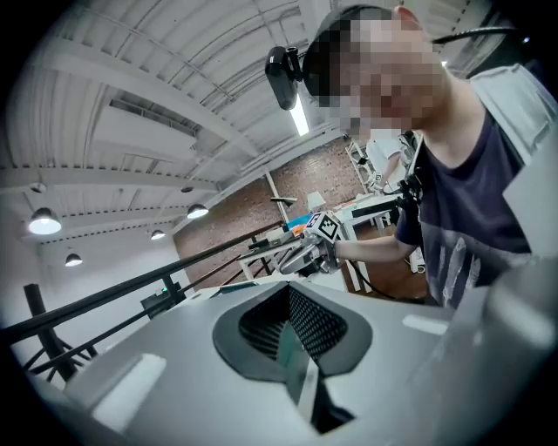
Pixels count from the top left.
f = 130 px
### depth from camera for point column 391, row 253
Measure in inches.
12.7 inches

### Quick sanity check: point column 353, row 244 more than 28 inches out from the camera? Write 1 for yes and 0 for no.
0

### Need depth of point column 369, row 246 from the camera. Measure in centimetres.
34.2 centimetres

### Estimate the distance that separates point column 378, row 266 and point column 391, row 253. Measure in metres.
1.576 metres

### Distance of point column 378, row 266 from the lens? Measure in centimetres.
146.4 centimetres

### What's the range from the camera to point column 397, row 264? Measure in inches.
51.0 inches

